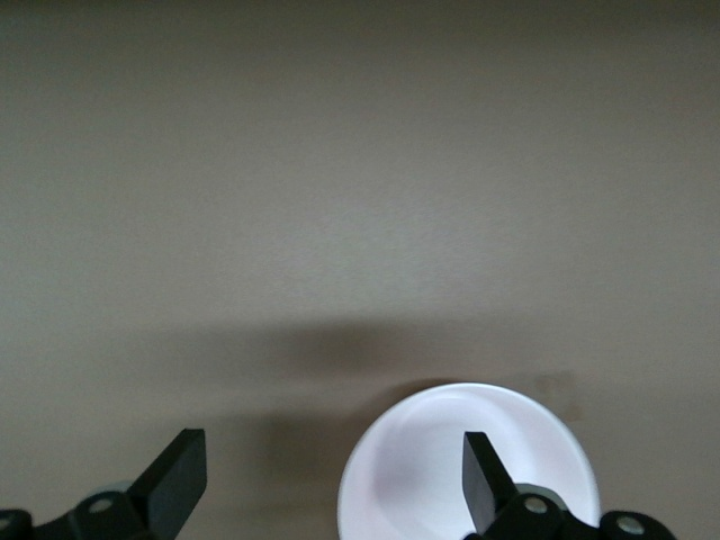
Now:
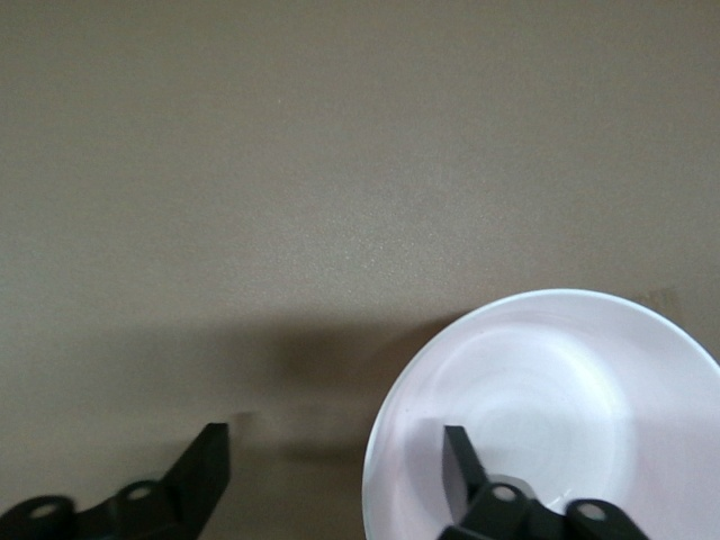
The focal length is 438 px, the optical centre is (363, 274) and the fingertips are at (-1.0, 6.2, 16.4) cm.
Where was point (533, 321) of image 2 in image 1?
[473, 393]
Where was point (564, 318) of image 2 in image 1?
[495, 398]
